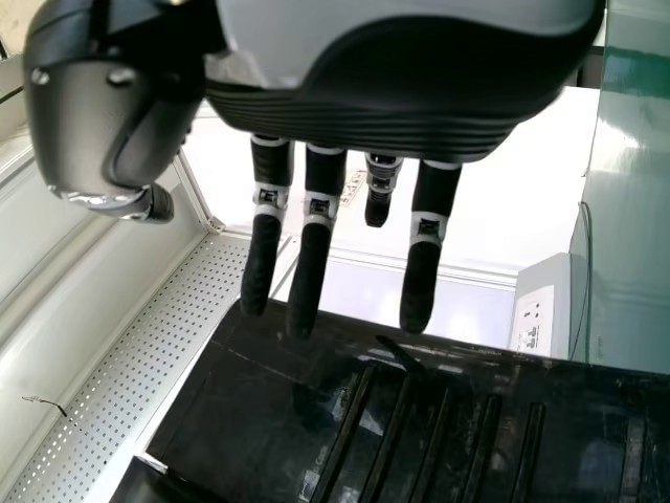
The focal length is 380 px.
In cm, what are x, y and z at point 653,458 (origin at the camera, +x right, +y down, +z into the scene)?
(11.5, 8.8, 9.7)

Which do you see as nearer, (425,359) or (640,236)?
(425,359)

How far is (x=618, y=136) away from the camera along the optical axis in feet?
1.316

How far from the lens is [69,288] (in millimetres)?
540

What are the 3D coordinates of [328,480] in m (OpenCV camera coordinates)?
(-0.008, 0.096, 0.125)

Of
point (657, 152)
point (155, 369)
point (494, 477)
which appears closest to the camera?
point (494, 477)

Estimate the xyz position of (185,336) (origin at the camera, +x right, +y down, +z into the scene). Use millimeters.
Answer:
(-300, 202, 644)

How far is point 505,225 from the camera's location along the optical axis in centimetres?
65.6

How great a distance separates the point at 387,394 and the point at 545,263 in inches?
24.05

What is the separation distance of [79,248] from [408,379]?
630mm

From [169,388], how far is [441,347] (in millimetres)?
590

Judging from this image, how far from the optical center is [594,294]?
1.440 feet

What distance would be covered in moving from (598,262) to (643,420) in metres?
0.403

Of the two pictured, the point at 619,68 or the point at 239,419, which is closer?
the point at 239,419

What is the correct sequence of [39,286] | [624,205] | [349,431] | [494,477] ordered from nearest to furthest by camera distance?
1. [494,477]
2. [349,431]
3. [624,205]
4. [39,286]

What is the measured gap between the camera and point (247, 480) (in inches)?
5.09

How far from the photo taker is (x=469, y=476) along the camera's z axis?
0.115 meters

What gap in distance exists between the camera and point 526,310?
1.975 ft

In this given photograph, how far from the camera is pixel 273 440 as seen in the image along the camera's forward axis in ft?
0.455

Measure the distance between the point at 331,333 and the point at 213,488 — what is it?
0.087 m

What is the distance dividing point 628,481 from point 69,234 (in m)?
0.719

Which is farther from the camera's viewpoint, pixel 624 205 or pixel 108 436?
pixel 108 436

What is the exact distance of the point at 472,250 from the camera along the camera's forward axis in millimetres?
713
